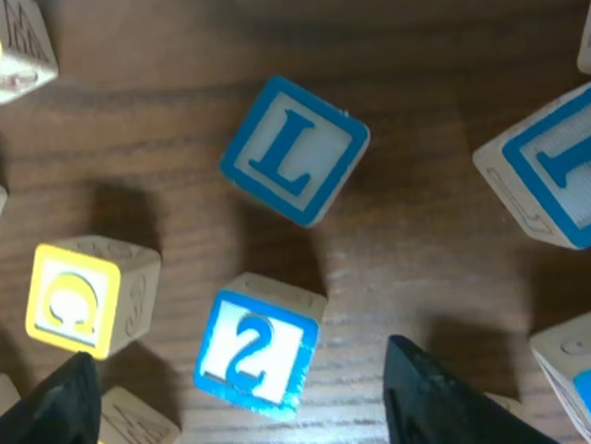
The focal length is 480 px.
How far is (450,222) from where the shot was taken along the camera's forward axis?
5.89 inches

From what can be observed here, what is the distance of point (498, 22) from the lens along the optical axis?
14.5 centimetres

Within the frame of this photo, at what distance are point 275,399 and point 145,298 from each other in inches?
2.19

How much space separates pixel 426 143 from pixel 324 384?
0.082 meters

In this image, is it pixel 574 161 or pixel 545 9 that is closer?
pixel 574 161

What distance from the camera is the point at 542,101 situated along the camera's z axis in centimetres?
14.5

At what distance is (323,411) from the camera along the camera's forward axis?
0.517 ft

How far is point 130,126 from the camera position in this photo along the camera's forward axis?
0.161 m

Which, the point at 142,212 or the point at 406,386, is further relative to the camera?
the point at 142,212

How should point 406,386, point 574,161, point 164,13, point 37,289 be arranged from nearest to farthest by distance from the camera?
point 406,386 → point 574,161 → point 37,289 → point 164,13

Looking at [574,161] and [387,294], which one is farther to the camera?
[387,294]

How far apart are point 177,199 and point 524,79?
0.112 m

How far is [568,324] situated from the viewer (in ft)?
0.472

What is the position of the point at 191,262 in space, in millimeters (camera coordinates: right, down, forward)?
(-36, 14, 161)

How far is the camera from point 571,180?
0.116 metres

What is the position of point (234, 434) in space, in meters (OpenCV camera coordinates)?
(-0.021, 0.073, 0.162)

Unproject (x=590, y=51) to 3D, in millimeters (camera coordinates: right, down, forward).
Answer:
(76, -45, 135)

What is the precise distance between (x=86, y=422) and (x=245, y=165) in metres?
0.072

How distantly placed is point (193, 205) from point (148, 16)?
6.8cm

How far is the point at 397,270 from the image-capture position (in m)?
0.152

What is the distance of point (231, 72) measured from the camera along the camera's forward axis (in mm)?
156

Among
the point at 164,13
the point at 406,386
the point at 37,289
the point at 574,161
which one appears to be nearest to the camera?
the point at 406,386

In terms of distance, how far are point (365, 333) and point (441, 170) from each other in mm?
55
